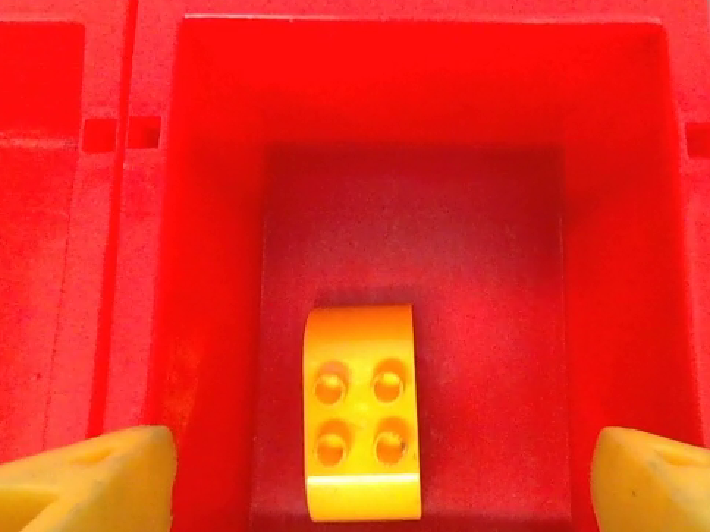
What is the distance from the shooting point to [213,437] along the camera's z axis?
147mm

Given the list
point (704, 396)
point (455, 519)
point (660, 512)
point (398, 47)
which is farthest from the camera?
point (455, 519)

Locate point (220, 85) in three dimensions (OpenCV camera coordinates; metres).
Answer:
(-0.032, -0.043, 0.138)

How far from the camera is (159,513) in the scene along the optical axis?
0.296ft

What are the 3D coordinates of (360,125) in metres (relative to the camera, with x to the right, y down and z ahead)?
(0.002, -0.042, 0.168)

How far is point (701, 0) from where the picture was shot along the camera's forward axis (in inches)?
4.37

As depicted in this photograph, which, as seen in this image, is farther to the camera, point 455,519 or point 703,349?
point 455,519

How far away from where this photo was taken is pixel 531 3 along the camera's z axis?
11.4 cm

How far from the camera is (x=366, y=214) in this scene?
18.9 centimetres

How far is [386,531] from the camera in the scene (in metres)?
0.177

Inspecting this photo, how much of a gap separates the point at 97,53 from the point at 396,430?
11.3 cm

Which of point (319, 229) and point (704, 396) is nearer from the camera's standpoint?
point (704, 396)

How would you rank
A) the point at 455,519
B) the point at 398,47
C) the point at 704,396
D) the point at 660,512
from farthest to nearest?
the point at 455,519 → the point at 398,47 → the point at 704,396 → the point at 660,512

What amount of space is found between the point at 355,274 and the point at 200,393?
6.7cm

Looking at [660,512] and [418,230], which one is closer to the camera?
[660,512]

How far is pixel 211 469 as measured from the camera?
14.7 centimetres

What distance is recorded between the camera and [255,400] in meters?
0.184

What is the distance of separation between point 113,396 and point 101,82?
62mm

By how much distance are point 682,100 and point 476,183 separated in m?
0.082

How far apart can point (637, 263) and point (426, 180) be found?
0.256ft

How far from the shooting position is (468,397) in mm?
180

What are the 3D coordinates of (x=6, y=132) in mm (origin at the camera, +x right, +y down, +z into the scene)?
(-116, -44, 193)

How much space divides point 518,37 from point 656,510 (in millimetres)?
92
